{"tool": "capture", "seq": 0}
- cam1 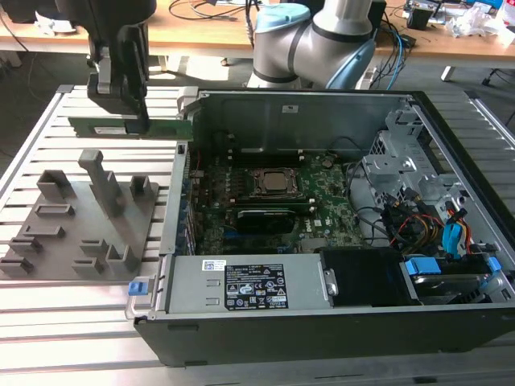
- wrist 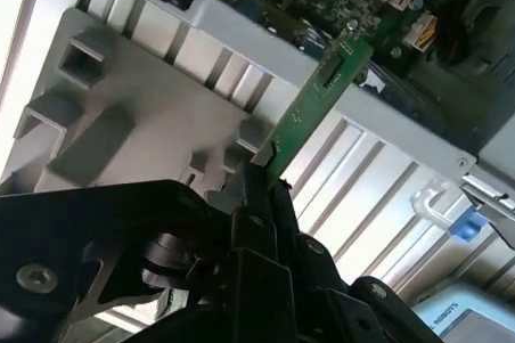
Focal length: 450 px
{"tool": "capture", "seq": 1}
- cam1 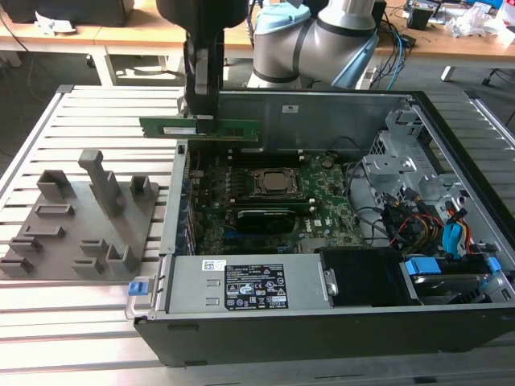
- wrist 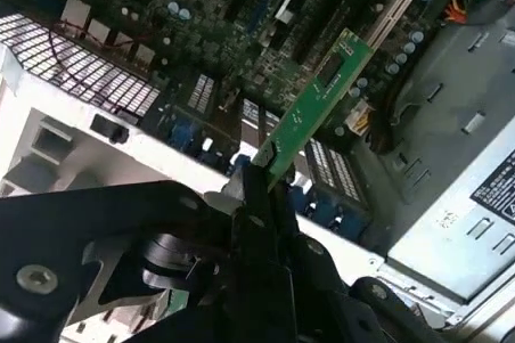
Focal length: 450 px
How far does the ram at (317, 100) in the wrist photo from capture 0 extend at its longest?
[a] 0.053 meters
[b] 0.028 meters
[a] 0.053 meters
